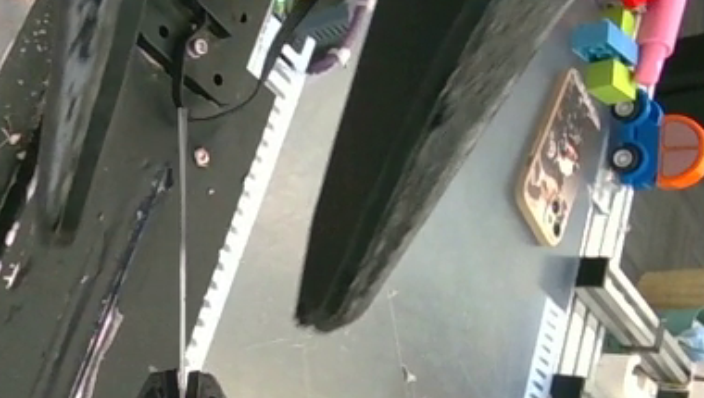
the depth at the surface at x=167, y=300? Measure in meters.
0.387

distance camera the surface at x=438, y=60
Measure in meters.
0.082

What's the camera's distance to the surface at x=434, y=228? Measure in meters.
0.583

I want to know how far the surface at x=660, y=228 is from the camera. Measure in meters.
3.431

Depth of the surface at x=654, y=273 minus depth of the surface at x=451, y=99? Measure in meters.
3.067

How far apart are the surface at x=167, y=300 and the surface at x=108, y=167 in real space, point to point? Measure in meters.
0.072

